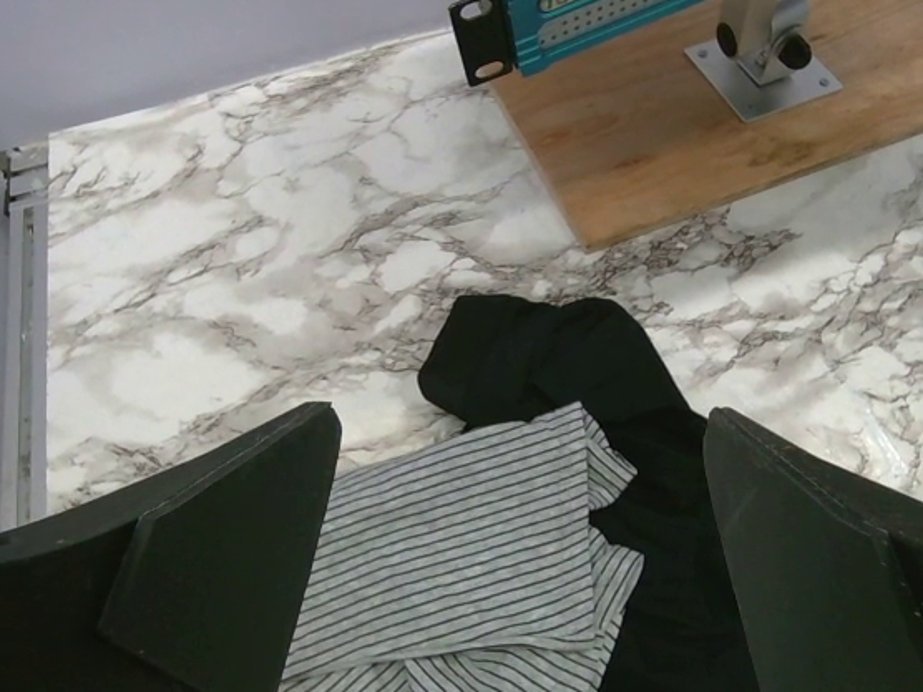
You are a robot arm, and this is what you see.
the wooden board at column 633, row 136 left or right of hand ... right
the striped grey cloth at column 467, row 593 horizontal side vs hand ... left
fingertips to the wooden board at column 633, row 136 along approach axis ... 388 mm
tool tip to the black fabric garment at column 510, row 359 ... 266 mm
